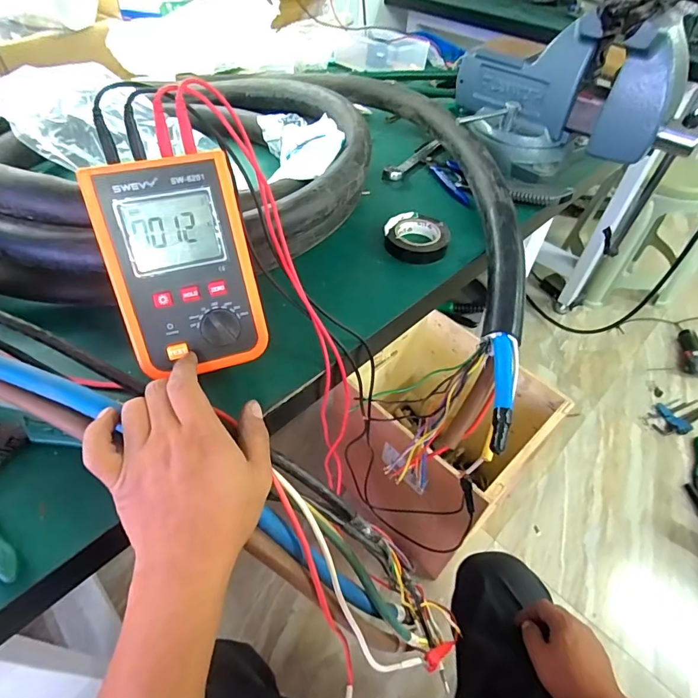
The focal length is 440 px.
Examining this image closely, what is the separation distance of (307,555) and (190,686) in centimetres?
11.2

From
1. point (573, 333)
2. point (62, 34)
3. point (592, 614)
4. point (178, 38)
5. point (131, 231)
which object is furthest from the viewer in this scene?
point (573, 333)

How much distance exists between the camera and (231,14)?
31.22 inches

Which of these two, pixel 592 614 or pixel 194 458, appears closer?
pixel 194 458

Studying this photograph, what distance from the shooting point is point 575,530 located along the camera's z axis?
45.59 inches

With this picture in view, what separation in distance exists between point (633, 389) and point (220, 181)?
1.593m

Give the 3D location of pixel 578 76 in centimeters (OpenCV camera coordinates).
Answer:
(29.1, -34.7, 55.4)

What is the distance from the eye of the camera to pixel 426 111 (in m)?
0.656

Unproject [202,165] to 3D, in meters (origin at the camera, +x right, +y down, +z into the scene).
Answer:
(-0.105, -0.131, 0.312)

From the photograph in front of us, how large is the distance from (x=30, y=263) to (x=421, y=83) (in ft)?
2.745

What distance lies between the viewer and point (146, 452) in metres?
0.273

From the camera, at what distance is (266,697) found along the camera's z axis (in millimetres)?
477

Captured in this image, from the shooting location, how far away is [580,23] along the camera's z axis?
522 millimetres

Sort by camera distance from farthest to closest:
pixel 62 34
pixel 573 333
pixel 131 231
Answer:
1. pixel 573 333
2. pixel 62 34
3. pixel 131 231

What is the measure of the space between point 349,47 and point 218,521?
0.994 m

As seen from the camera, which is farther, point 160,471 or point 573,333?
point 573,333

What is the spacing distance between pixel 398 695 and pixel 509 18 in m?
1.859

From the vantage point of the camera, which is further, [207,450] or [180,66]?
[180,66]

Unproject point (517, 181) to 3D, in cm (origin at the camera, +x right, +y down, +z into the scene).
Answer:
(24.4, -24.2, 63.0)

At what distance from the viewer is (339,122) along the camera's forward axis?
56.8 centimetres

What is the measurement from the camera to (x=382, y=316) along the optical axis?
44.3 cm

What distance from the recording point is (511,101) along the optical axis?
623 millimetres
